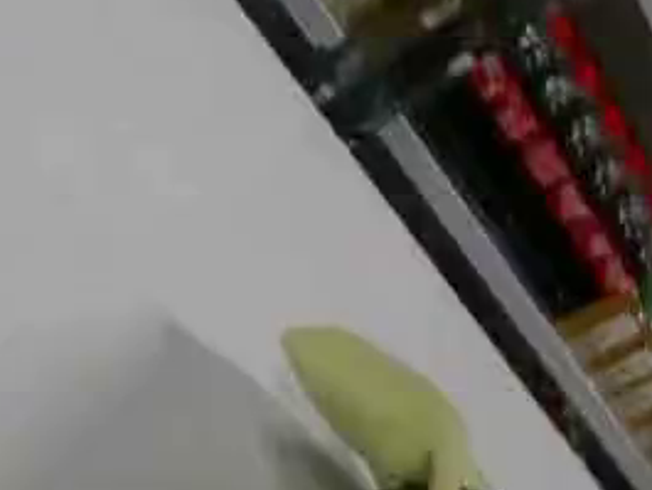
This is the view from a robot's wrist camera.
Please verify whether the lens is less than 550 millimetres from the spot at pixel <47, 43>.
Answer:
yep
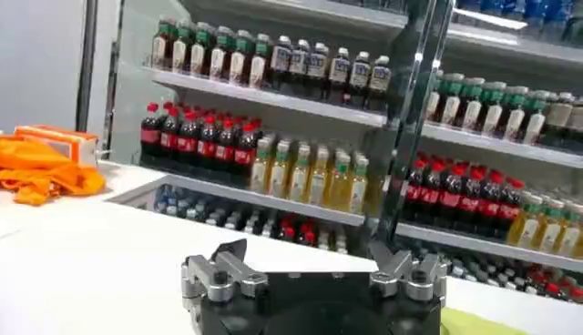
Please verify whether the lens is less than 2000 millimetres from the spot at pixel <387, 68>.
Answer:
yep
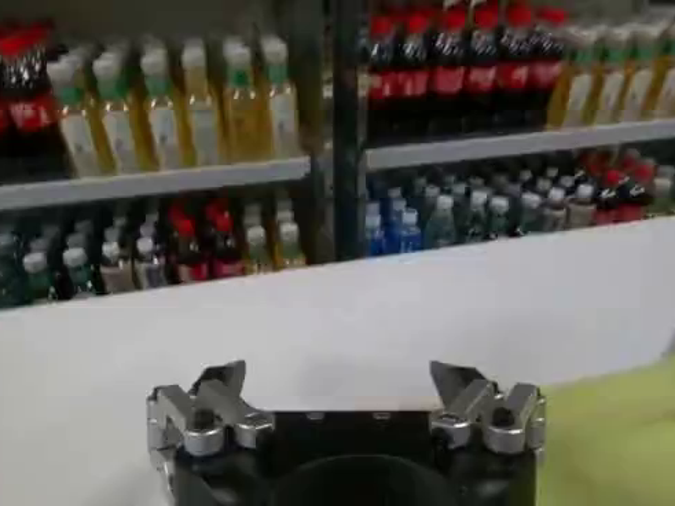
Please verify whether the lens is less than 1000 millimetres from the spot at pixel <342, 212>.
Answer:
yep
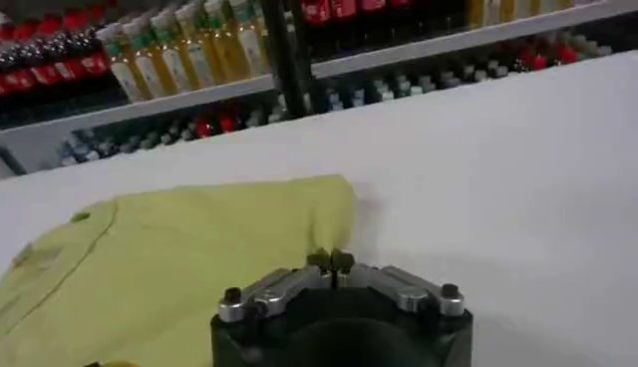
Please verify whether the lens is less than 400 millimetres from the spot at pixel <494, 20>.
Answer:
nope
